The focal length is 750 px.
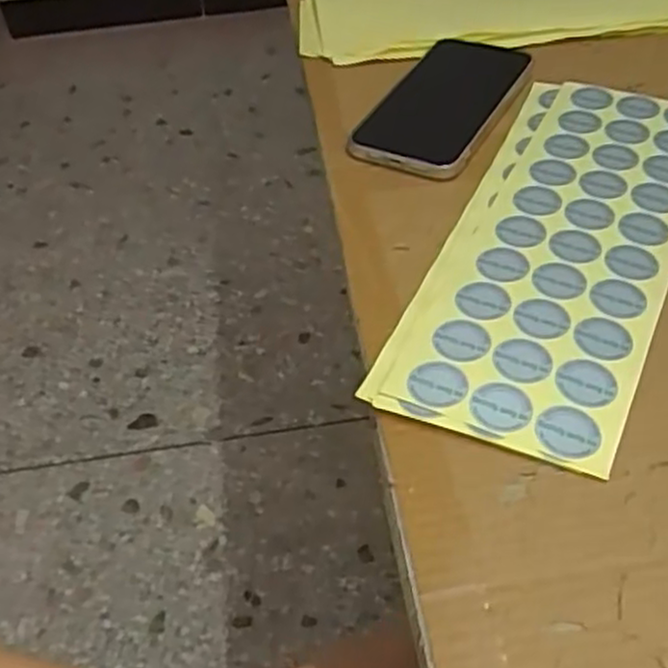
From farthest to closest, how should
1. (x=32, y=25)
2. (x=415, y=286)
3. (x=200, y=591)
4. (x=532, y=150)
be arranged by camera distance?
(x=32, y=25), (x=200, y=591), (x=532, y=150), (x=415, y=286)

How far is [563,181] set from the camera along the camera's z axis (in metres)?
0.424

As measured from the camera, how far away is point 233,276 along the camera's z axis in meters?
1.487

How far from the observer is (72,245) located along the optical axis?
154.3 centimetres

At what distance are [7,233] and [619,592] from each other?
1.565 m

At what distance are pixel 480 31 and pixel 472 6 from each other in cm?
3.1

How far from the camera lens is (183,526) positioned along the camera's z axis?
1.119 metres

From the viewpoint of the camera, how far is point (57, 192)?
1.665 meters

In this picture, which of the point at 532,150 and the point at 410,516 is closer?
the point at 410,516

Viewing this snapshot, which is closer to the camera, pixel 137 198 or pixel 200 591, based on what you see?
pixel 200 591

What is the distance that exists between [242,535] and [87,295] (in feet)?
2.040

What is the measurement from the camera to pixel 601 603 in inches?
10.41

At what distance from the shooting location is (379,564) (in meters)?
1.054

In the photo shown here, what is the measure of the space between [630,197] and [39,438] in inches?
42.80

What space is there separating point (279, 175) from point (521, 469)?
140.0 cm

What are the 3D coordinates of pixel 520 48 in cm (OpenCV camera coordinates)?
(13.2, -20.2, 52.9)

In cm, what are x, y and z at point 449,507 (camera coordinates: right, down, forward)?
(4.6, 6.9, 29.7)

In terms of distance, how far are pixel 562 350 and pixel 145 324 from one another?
1127 millimetres

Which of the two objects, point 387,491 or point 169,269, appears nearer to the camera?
point 387,491

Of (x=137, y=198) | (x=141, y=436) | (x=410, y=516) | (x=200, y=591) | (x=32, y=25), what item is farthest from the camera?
(x=32, y=25)

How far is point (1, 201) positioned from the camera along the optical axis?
1.653m

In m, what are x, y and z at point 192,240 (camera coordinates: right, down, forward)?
(-0.288, -0.192, 1.543)

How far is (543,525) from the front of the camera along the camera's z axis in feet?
0.941
